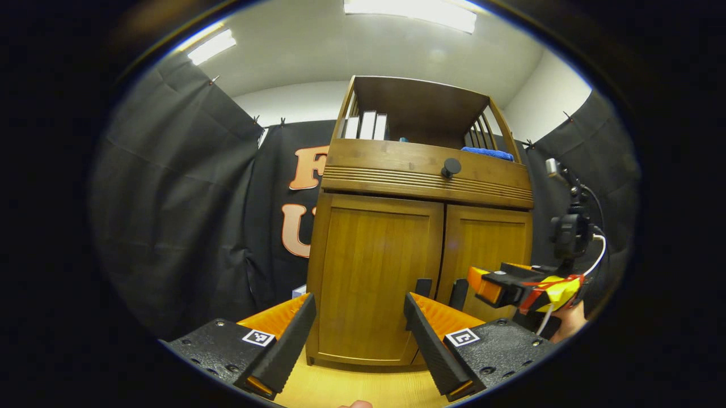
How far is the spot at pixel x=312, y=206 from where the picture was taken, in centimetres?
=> 93.9 centimetres
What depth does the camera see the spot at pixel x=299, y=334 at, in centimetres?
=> 8.9 centimetres
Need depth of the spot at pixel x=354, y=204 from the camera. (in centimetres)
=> 38.0 centimetres
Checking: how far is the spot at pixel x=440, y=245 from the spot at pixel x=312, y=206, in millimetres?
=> 733 millimetres
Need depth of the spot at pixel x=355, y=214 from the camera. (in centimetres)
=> 37.7 centimetres
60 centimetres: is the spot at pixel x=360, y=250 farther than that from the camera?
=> no
